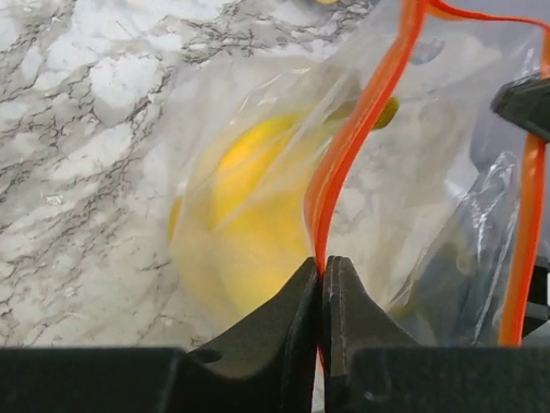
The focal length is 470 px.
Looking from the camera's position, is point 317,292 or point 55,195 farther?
point 55,195

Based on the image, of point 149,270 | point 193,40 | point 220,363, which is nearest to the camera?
point 220,363

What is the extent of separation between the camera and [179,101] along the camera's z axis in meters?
0.447

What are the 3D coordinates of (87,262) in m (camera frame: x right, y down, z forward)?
(-0.135, 0.041, 0.369)

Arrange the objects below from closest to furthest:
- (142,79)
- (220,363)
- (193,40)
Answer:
(220,363)
(142,79)
(193,40)

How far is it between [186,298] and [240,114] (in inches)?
7.08

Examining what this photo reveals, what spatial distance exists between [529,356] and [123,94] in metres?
0.429

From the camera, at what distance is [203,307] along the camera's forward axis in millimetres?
397

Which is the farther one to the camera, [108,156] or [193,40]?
[193,40]

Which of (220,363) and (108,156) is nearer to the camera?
(220,363)

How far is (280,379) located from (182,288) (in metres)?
0.342

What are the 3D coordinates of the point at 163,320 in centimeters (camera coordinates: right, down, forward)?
(-8.5, 8.9, 38.4)

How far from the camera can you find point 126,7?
44.7cm

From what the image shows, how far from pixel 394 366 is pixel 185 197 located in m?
0.394

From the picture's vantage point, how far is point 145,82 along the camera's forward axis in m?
0.435

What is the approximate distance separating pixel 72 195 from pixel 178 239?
0.271 feet

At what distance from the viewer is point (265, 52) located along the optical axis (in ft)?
1.700

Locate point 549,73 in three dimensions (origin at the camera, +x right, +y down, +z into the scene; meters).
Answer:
(0.121, -0.059, 0.192)

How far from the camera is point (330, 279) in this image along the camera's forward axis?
0.121m

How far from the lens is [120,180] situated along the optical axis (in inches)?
15.71

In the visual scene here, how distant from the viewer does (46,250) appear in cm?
35.8

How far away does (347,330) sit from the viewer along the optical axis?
0.278 feet

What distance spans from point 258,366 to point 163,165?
373mm
